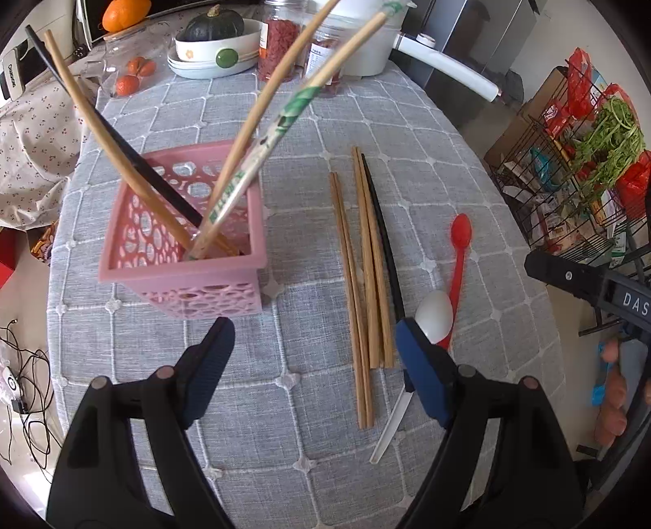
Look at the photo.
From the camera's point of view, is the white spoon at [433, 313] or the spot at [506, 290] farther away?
The spot at [506, 290]
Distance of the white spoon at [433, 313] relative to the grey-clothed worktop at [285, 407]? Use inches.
5.4 inches
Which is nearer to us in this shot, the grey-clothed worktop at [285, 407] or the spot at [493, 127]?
The grey-clothed worktop at [285, 407]
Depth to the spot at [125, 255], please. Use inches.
3.7 inches
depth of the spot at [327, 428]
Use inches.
5.9 inches
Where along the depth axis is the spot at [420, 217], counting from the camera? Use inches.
9.6 inches
